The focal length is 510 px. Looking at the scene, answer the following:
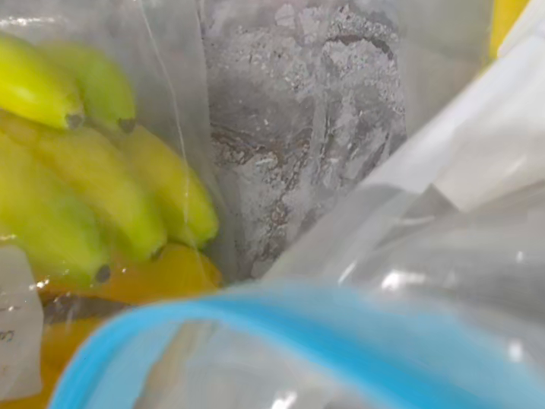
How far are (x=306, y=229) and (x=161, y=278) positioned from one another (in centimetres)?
6.4

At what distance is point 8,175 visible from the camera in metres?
0.23

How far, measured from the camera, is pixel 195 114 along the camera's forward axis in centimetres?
27.9

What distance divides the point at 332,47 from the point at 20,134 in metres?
0.14

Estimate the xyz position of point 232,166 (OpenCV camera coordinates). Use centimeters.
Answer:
(-1.7, -1.8, 27.6)

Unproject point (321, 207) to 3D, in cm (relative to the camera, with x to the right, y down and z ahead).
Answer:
(2.4, 0.1, 23.8)

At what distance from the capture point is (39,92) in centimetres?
24.6

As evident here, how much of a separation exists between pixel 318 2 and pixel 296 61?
0.106 ft

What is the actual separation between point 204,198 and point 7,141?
0.253ft

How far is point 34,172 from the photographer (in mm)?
236

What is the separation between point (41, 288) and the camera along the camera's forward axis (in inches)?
8.64

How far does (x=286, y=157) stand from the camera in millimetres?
257

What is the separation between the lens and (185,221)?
249 millimetres

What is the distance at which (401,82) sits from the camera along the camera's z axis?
0.23m

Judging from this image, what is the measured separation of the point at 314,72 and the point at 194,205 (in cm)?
8.4

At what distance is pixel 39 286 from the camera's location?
0.22 m

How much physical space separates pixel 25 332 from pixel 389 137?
0.517 feet

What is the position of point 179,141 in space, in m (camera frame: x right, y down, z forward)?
(-0.043, -0.029, 0.280)
